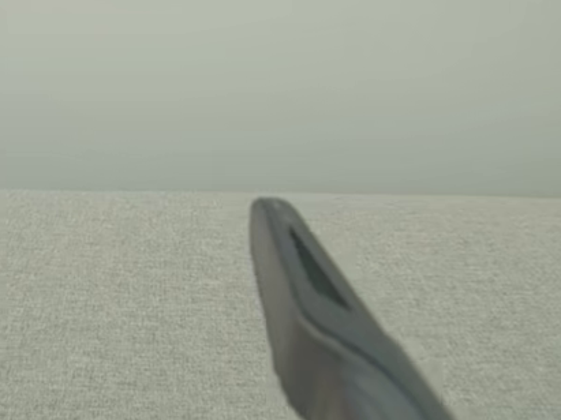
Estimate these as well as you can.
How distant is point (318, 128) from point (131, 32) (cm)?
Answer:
21.8 centimeters
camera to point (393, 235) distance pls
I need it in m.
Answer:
0.453 meters
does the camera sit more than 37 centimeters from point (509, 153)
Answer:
yes
